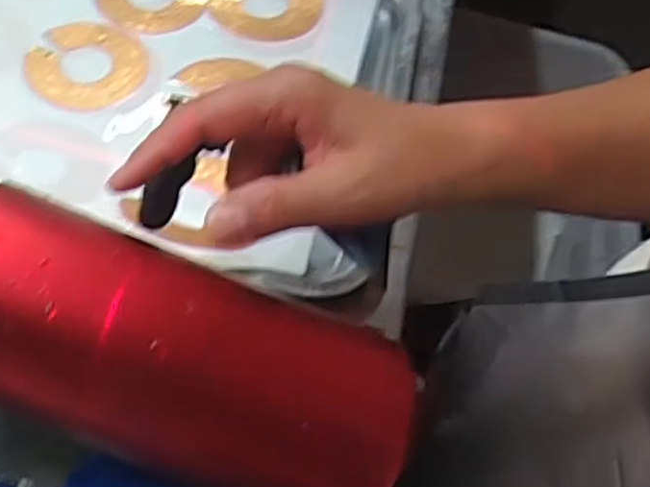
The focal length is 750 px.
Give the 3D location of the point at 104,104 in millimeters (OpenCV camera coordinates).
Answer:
(-146, -94, 477)

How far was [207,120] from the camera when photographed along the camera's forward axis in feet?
0.945

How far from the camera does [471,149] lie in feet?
1.058

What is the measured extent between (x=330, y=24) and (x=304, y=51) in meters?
0.026

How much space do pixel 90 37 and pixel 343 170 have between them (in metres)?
0.296

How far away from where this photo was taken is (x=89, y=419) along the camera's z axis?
0.267 metres

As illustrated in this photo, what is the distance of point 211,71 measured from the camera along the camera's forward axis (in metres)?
0.502

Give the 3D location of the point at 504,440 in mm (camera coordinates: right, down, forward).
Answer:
(59, 68, 292)

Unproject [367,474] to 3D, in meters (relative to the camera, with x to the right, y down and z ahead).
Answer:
(0.013, 0.083, 0.290)

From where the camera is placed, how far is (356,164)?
291 millimetres

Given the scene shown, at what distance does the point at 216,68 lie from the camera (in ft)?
1.650

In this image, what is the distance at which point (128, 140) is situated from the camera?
443 mm

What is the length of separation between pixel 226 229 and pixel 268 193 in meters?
0.021

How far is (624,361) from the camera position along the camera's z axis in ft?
0.868

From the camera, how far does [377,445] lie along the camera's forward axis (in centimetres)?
28.8
